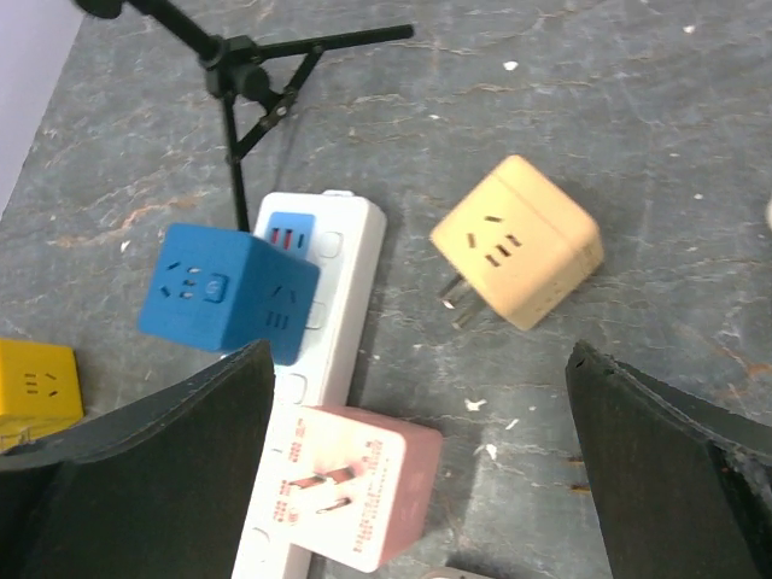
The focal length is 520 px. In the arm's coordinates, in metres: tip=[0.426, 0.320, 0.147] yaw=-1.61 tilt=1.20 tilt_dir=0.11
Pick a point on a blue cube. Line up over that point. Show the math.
Blue cube: pixel (230, 290)
Where the gripper would land: (518, 392)
Gap right in the picture ~ -0.115 m
Gap up in the picture ~ 0.044 m
Picture right, in the arm's axes = (cos(yaw), sin(yaw)) = (cos(-1.61), sin(-1.61)) = (-0.039, -0.999)
Picture up, in the arm's axes = (-sin(yaw), cos(yaw)) = (0.999, -0.039)
Move = gap right * picture right + gap up * picture up = -0.115 * (-0.039, -0.999) + 0.044 * (0.999, -0.039) = (0.048, 0.113) m
New position = tip + move = (0.426, 0.320) + (0.048, 0.113) = (0.474, 0.433) m
Length of the move = sqrt(0.048**2 + 0.113**2) = 0.123 m
Lined up before moving (within 0.02 m)? 0.123 >= 0.02, so no
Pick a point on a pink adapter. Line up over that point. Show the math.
Pink adapter: pixel (362, 458)
Where the gripper would land: (518, 392)
Gap right in the picture ~ -0.060 m
Gap up in the picture ~ -0.032 m
Picture right, in the arm's axes = (cos(yaw), sin(yaw)) = (cos(-1.61), sin(-1.61)) = (-0.039, -0.999)
Picture up, in the arm's axes = (-sin(yaw), cos(yaw)) = (0.999, -0.039)
Move = gap right * picture right + gap up * picture up = -0.060 * (-0.039, -0.999) + (-0.032) * (0.999, -0.039) = (-0.030, 0.061) m
New position = tip + move = (0.426, 0.320) + (-0.030, 0.061) = (0.396, 0.381) m
Length of the move = sqrt((-0.030)**2 + 0.061**2) = 0.068 m
Lined up before moving (within 0.02 m)? 0.068 >= 0.02, so no
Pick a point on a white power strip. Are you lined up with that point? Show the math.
White power strip: pixel (313, 382)
Where the gripper would land: (518, 392)
Gap right in the picture ~ -0.106 m
Gap up in the picture ~ 0.006 m
Picture right, in the arm's axes = (cos(yaw), sin(yaw)) = (cos(-1.61), sin(-1.61)) = (-0.039, -0.999)
Picture up, in the arm's axes = (-sin(yaw), cos(yaw)) = (0.999, -0.039)
Move = gap right * picture right + gap up * picture up = -0.106 * (-0.039, -0.999) + 0.006 * (0.999, -0.039) = (0.010, 0.106) m
New position = tip + move = (0.426, 0.320) + (0.010, 0.106) = (0.436, 0.426) m
Length of the move = sqrt(0.010**2 + 0.106**2) = 0.106 m
Lined up (within 0.02 m)? 0.106 >= 0.02, so no
